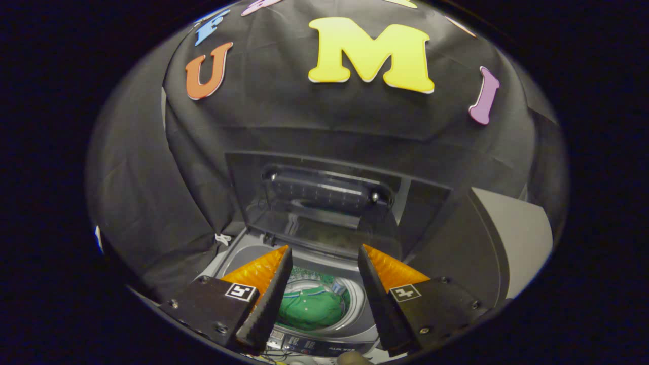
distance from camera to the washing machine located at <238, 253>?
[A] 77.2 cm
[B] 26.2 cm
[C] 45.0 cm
[B] 26.2 cm

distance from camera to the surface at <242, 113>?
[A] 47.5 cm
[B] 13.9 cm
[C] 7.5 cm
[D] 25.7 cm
[A] 47.5 cm

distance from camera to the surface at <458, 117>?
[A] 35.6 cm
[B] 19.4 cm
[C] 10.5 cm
[A] 35.6 cm

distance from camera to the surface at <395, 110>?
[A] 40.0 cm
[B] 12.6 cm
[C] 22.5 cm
[A] 40.0 cm

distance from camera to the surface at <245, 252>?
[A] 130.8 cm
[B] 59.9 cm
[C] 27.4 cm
[C] 27.4 cm

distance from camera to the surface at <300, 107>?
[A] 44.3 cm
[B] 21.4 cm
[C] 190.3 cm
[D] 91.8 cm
[A] 44.3 cm

